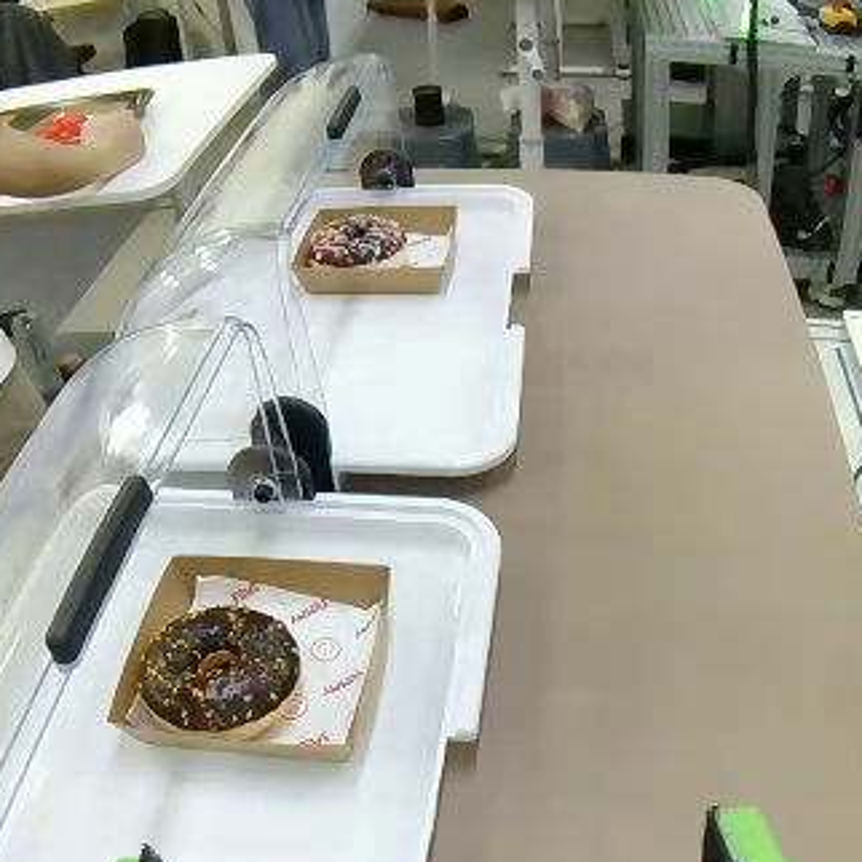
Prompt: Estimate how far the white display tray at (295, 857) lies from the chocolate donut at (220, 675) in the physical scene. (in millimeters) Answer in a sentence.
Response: distance from the chocolate donut at (220, 675) to the white display tray at (295, 857) is roughly 118 mm

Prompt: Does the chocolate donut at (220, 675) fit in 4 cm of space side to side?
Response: No

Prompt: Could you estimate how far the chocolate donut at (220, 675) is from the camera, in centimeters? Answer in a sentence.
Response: The range from the camera to the chocolate donut at (220, 675) is 54 cm.

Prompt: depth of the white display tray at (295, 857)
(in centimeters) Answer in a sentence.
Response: In camera coordinates, the white display tray at (295, 857) has a depth of 48 cm.

